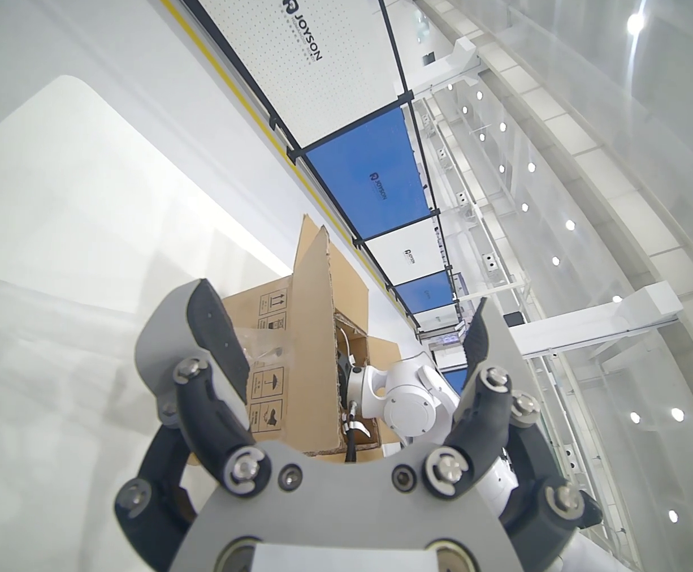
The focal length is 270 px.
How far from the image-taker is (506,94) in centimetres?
553.8

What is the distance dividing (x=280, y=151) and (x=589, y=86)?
5493 mm

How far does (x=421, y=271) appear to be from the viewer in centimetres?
416.3

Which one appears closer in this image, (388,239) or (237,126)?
(237,126)

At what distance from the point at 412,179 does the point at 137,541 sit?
3036 millimetres

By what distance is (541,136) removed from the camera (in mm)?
5156

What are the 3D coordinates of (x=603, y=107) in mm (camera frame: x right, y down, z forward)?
(4254, -2969, 4047)

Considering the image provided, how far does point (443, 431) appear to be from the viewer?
38.7cm

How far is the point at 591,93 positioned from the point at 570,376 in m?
5.423

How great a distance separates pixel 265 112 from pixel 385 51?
1.043m

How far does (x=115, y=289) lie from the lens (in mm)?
318

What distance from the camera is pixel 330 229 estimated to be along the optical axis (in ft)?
9.523

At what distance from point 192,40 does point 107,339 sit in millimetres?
2147

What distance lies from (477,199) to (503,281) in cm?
209.8

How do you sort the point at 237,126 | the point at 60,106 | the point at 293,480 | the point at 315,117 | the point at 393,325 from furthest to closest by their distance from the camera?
the point at 393,325, the point at 315,117, the point at 237,126, the point at 60,106, the point at 293,480

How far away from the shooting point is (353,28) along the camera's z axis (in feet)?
5.604

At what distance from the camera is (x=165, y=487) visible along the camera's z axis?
69mm

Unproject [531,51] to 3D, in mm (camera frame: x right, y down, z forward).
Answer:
(3655, -4658, 4946)

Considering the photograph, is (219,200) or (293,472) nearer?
(293,472)

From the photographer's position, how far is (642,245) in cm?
394.3

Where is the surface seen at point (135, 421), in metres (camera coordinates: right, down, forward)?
(-0.241, 0.155, 0.294)

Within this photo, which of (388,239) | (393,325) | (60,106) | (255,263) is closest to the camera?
(60,106)

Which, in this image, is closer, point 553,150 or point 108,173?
point 108,173
